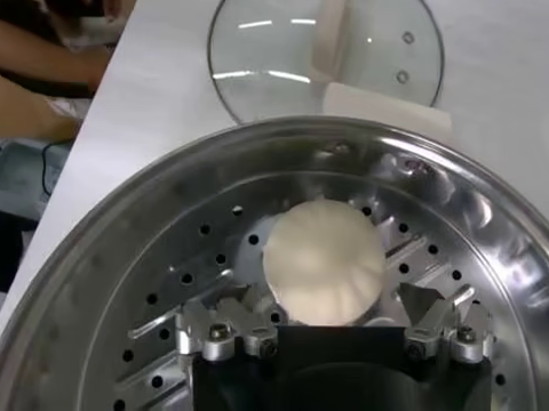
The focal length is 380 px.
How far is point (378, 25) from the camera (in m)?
0.470
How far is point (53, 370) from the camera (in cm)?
19.7
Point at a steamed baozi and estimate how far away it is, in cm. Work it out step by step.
Position in the image: (321, 258)
Edges: (261, 254), (384, 270)
Size in the image = sqrt((384 - 261)**2 + (270 - 254)**2) = 124 px
Real size ~ 7.6 cm
Depth = focal length * real size / size in the image = 380 * 7.6 / 124 = 23.3 cm
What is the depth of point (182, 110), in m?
0.430
